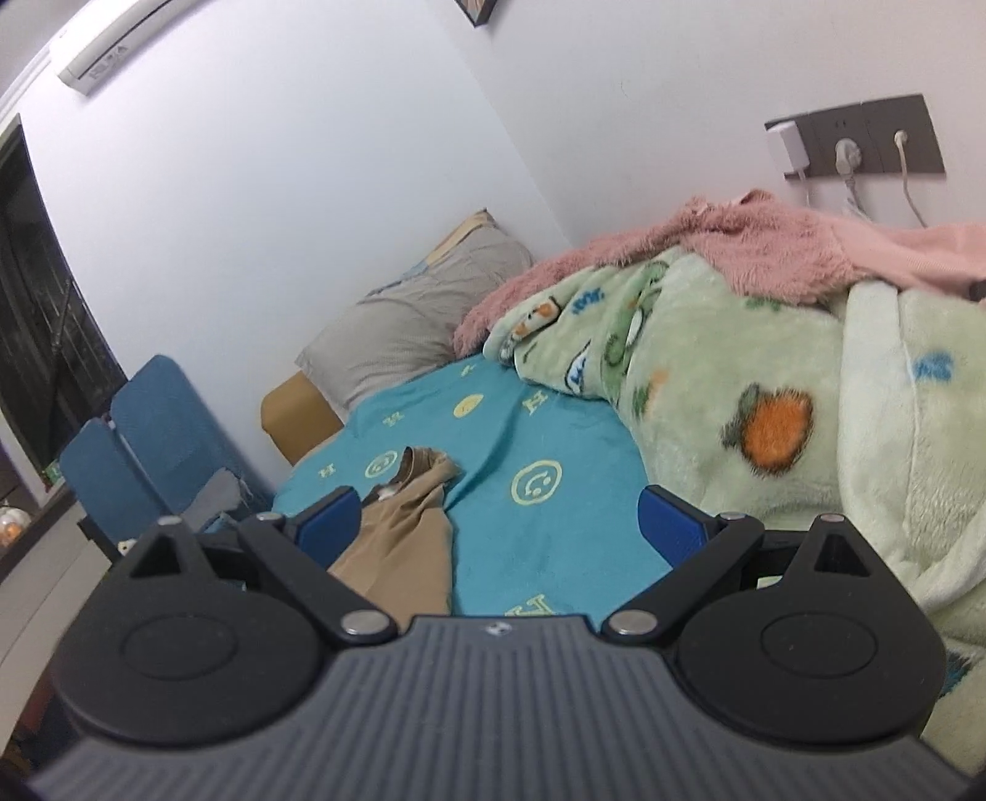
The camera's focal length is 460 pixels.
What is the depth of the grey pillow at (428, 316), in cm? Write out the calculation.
True size ≈ 68.4 cm
Endpoints: (315, 386), (530, 254)
Size in pixels = √((530 - 315)² + (386 - 254)²) = 252 px
Distance from the camera = focal length × true size / size in pixels = 460 × 68.4 / 252 = 124.9 cm
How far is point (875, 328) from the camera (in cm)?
18.8
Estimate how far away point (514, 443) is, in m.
0.67
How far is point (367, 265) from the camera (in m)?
1.29
